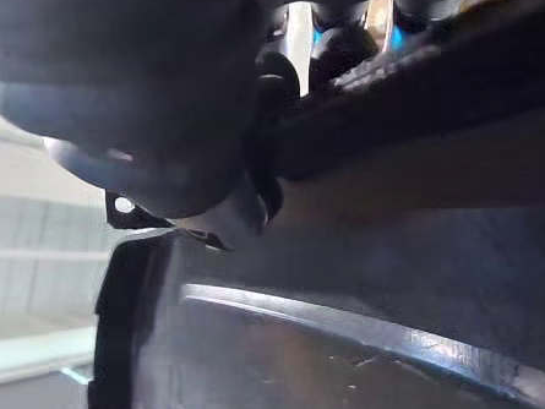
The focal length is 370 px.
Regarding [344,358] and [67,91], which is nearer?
[67,91]

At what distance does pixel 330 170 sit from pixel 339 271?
0.037 metres

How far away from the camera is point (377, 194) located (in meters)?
0.098

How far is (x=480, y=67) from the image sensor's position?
0.205ft

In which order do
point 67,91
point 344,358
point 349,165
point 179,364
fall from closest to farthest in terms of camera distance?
point 67,91 < point 349,165 < point 344,358 < point 179,364

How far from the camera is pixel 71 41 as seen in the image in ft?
0.131

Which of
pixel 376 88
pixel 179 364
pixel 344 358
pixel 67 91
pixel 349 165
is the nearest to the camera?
pixel 67 91

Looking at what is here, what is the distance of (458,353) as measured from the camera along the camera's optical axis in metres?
0.096

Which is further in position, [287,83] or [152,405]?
[152,405]

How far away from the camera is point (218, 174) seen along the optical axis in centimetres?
6.4

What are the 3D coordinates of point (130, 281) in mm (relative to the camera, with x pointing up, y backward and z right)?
(-42, -204, -78)

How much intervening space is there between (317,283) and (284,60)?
0.226 ft

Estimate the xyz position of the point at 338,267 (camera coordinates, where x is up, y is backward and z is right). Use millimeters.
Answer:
(-20, -116, 21)

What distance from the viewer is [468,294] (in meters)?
0.095

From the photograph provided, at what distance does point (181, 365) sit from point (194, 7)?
0.586 feet

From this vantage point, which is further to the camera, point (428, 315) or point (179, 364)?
point (179, 364)

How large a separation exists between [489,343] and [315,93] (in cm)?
7.5

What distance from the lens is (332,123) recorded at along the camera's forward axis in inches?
3.11

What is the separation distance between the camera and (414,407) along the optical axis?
0.338 ft

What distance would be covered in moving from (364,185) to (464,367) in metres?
0.053

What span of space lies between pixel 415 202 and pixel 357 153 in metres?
0.022

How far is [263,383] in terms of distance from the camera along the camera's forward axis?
140mm

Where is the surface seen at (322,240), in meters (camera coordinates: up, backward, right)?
(-0.011, -0.118, 0.016)
